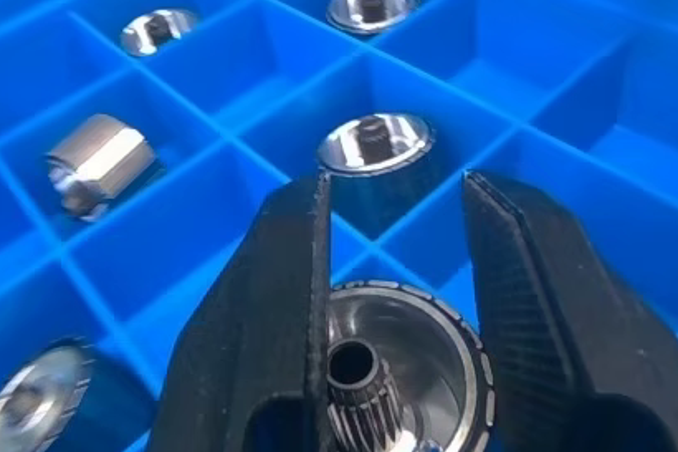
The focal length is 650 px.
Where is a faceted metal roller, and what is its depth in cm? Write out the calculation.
Position in the image: (106, 153)
Endpoints: (62, 196), (131, 127)
Size in pixels = √((131 − 62)² + (196 − 127)²) = 98 px
Real size ≈ 2.8 cm
Depth = focal length × real size / size in pixels = 650 × 2.8 / 98 = 18.6 cm
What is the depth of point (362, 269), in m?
0.141
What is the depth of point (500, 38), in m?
0.220
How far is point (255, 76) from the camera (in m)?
0.237
